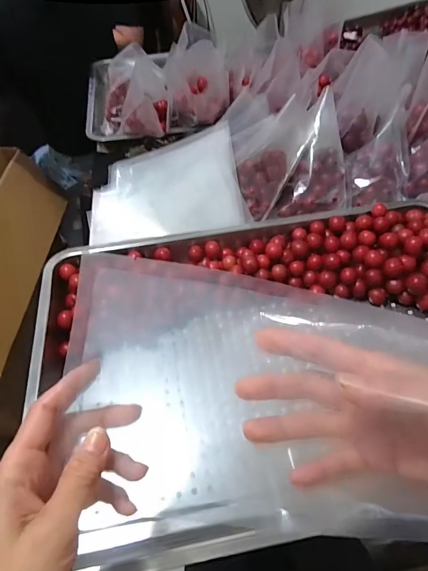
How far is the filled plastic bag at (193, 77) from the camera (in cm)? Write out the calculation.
Endpoints: (187, 22), (193, 128)
Real size ≈ 19.7 cm
Size in pixels = √((193 - 187)² + (128 - 22)²) = 106 px
Focal length ≈ 380 px
Depth = focal length · real size / size in pixels = 380 · 19.7 / 106 = 70.6 cm
